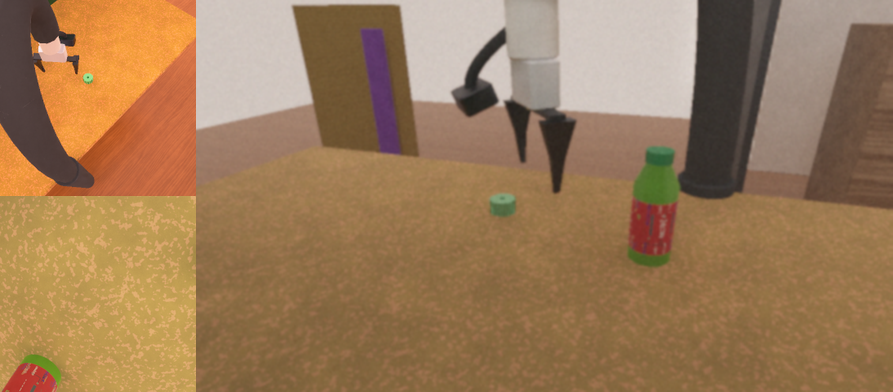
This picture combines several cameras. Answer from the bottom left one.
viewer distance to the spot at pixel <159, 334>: 186 mm
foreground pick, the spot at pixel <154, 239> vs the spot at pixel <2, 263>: The spot at pixel <154, 239>
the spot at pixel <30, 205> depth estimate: 164 mm
